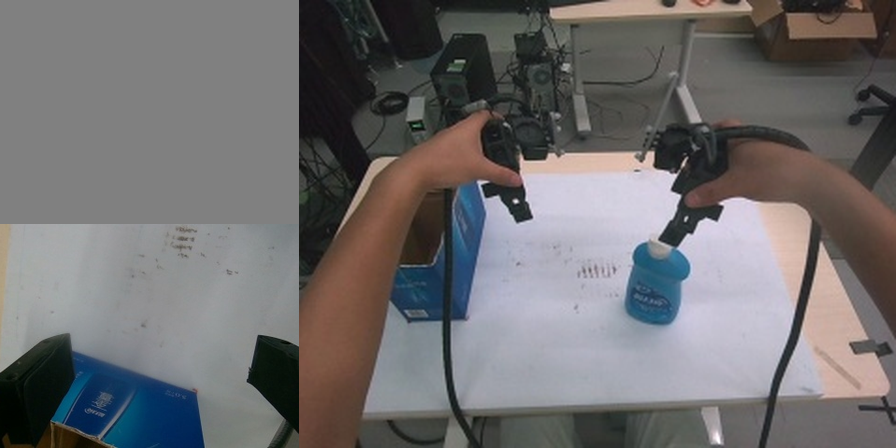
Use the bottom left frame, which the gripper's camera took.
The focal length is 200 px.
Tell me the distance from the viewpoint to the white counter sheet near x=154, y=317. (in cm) 31 cm
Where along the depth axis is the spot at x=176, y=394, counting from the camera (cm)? 31 cm
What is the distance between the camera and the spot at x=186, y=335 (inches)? 12 in
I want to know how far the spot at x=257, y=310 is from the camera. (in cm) 29 cm
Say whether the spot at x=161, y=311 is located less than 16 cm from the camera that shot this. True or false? false
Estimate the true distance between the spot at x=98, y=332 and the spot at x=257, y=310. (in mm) 242 mm
